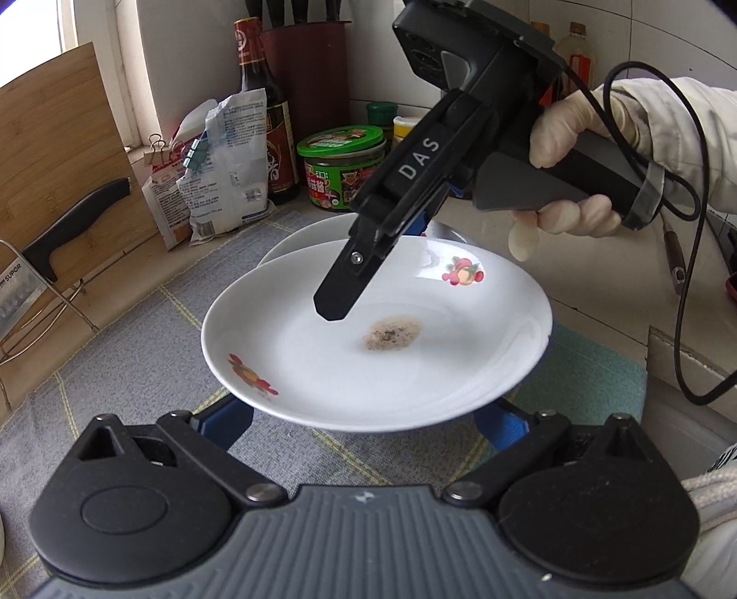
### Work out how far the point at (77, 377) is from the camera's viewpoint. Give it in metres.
about 0.229 metres

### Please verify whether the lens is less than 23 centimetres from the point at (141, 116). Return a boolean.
false

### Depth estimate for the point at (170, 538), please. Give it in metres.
about 0.042 metres

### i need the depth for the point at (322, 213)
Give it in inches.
about 15.5 inches

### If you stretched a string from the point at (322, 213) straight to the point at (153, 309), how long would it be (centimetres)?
about 22.0 centimetres

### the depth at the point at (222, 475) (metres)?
about 0.064 metres

